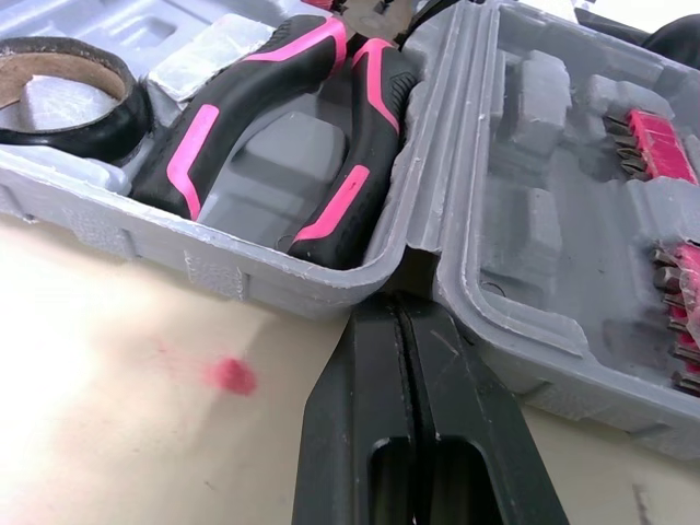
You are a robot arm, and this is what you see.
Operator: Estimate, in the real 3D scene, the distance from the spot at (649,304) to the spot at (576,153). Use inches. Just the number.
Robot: 2.6
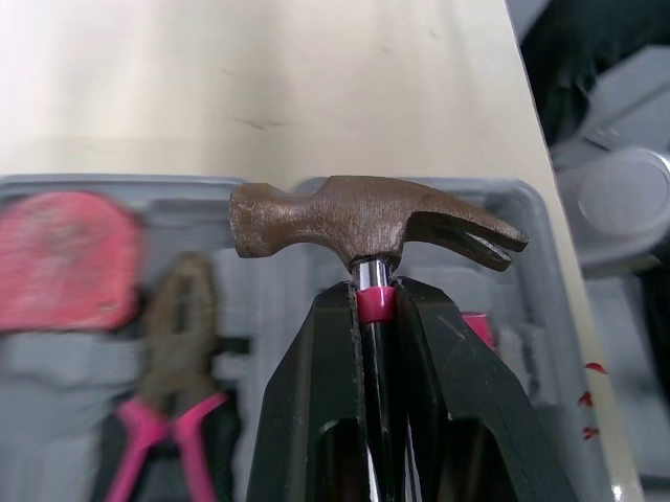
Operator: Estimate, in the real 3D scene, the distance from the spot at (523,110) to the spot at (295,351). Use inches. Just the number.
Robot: 8.5
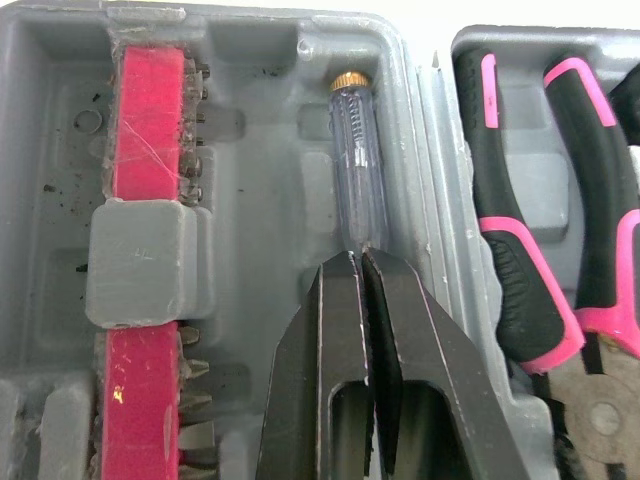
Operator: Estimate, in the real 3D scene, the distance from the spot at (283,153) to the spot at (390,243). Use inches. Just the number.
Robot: 1.6
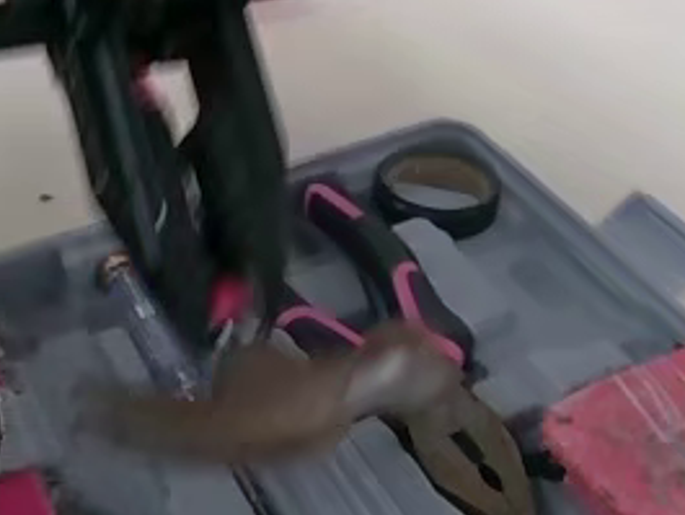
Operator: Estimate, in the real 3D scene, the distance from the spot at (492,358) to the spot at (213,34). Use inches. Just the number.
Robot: 5.4
